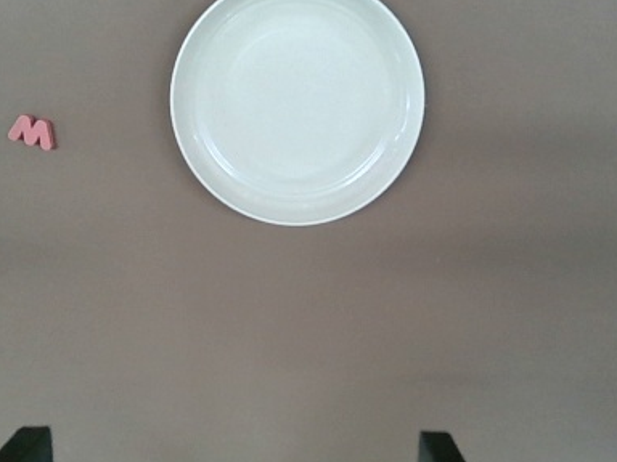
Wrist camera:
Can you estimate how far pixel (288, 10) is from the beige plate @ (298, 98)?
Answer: Just about 6.9 cm.
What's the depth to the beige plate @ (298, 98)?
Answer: Its depth is about 50.2 cm.
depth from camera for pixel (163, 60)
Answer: 49.2 cm.
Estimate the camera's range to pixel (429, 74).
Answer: 50.2 cm from the camera.
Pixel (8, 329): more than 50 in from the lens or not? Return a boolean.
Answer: False
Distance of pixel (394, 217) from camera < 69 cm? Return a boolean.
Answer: True
